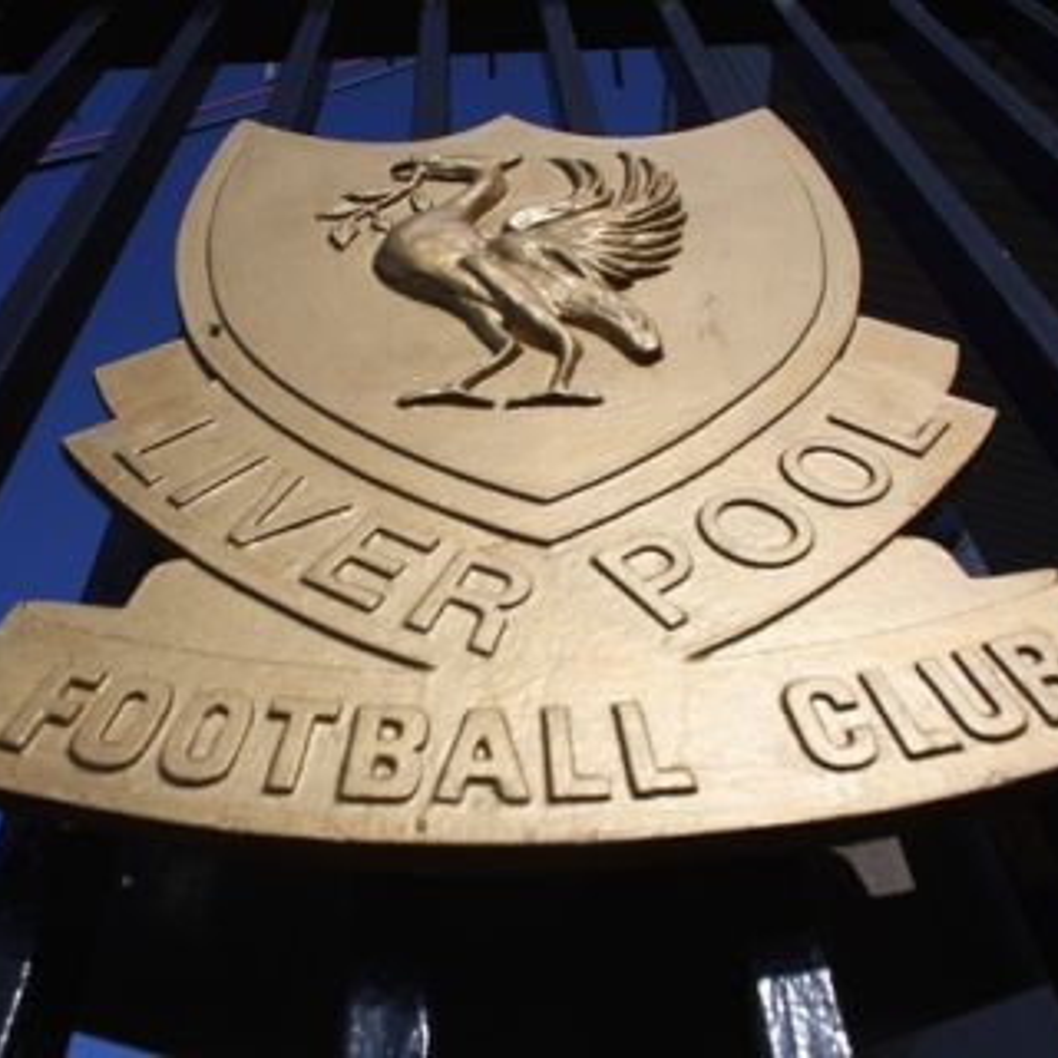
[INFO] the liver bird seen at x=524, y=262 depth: 39 in
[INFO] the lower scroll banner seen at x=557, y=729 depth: 29 in
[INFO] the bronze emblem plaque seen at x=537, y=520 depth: 32 in
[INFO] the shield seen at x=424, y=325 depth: 38 in
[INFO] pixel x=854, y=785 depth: 28 in
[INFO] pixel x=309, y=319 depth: 38 in
